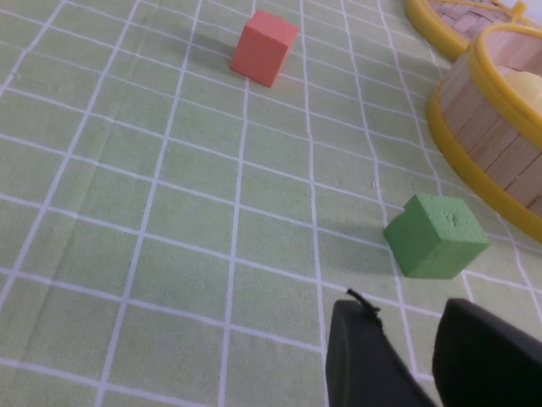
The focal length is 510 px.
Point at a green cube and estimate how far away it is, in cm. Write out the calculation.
Pixel: (437, 239)
Edge pixels: (397, 261), (470, 210)
Size in pixels = √((470 − 397)² + (261 − 210)²) = 89 px
Real size ≈ 4.9 cm
Distance = focal length × real size ÷ size in pixels = 510 × 4.9 ÷ 89 = 28.1 cm
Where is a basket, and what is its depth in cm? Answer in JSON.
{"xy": [500, 144], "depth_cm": 35.2}
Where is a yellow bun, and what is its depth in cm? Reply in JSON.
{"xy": [533, 88], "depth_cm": 37.8}
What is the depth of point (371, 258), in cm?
29.0
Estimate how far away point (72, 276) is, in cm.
22.4
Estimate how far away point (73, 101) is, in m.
0.303
